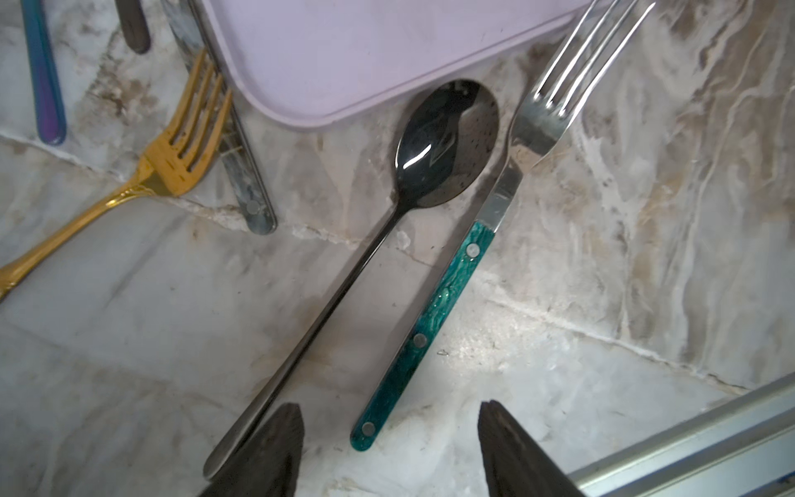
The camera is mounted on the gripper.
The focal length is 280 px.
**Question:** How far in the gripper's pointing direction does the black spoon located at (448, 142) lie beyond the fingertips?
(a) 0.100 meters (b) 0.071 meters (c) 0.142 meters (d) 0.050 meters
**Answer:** (b) 0.071 meters

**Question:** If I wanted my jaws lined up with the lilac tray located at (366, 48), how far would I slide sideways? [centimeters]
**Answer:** Left: 1.3 centimeters

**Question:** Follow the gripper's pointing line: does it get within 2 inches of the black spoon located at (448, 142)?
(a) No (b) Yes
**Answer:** (a) No

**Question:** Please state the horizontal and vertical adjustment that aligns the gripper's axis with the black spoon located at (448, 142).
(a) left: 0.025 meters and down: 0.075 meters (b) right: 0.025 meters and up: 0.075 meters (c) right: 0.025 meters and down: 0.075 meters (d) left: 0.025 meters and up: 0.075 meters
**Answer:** (b) right: 0.025 meters and up: 0.075 meters

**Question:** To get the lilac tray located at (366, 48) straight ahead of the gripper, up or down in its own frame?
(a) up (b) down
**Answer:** (a) up

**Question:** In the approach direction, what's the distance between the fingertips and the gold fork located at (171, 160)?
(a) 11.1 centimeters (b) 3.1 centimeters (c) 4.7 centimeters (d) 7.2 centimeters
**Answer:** (d) 7.2 centimeters

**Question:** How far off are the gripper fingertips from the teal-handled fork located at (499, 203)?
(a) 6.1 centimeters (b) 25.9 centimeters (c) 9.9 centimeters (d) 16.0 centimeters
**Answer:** (c) 9.9 centimeters

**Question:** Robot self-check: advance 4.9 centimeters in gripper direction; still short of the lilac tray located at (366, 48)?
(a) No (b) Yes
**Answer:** (b) Yes

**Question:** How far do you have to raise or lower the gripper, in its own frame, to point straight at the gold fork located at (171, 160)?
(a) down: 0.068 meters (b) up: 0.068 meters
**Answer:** (b) up: 0.068 meters

